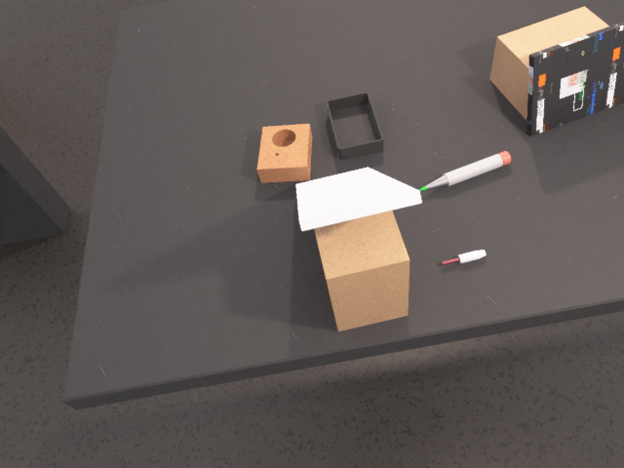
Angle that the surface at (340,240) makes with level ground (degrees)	0
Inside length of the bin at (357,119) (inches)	3
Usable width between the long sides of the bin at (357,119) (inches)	2
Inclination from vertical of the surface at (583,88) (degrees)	17
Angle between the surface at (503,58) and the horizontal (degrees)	90
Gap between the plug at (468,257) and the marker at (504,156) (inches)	3
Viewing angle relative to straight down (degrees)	35
